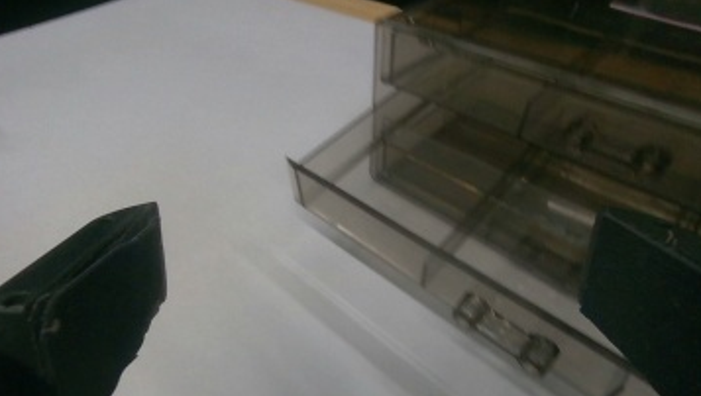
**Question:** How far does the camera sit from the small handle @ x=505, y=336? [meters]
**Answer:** 0.150 m.

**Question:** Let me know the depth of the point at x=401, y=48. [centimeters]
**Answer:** 20.9 cm.

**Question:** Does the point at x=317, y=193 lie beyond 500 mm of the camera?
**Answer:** No.

